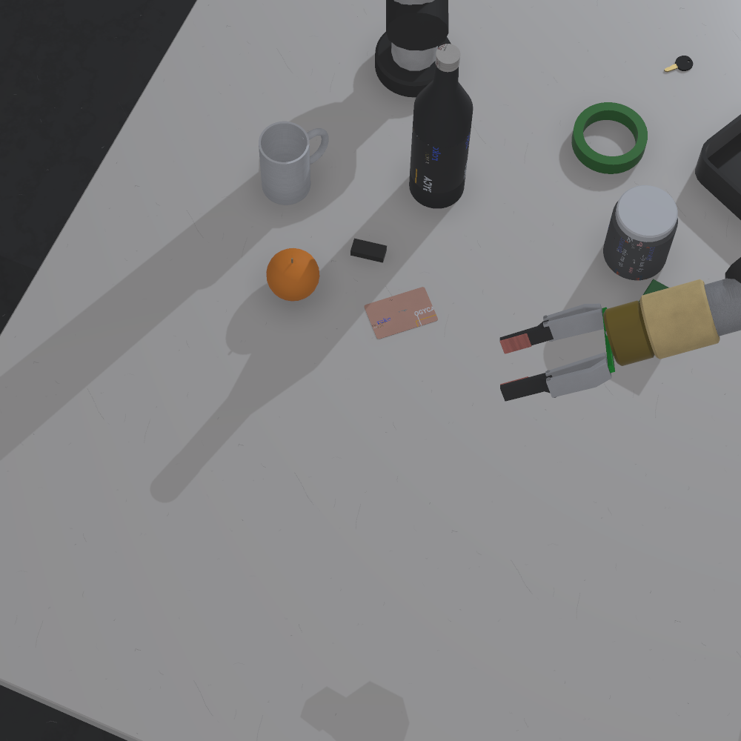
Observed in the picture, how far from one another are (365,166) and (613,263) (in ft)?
1.21

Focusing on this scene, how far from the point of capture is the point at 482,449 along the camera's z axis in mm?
2261

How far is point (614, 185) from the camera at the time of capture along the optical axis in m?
2.44

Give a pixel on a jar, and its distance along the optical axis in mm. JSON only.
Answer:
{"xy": [640, 233], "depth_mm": 2271}

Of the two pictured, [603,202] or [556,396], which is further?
[603,202]

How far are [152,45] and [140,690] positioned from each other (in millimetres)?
1594

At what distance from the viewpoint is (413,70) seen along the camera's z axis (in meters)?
2.47

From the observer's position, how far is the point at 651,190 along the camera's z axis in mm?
2300

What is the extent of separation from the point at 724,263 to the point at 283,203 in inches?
23.68

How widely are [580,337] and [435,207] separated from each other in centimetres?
27.2

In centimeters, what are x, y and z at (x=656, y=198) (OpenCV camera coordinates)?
(37.1, -22.2, 229.4)

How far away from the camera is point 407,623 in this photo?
84.96 inches

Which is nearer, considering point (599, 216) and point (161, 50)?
point (599, 216)

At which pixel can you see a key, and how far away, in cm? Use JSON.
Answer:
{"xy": [681, 64], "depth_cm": 252.3}

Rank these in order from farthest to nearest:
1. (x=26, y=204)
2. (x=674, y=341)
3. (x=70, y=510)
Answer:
1. (x=26, y=204)
2. (x=70, y=510)
3. (x=674, y=341)

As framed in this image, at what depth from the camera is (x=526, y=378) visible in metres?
1.99

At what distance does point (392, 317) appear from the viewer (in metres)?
2.34

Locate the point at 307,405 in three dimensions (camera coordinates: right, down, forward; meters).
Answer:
(-0.082, 0.045, 2.284)

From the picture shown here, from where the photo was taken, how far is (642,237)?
227.1 cm
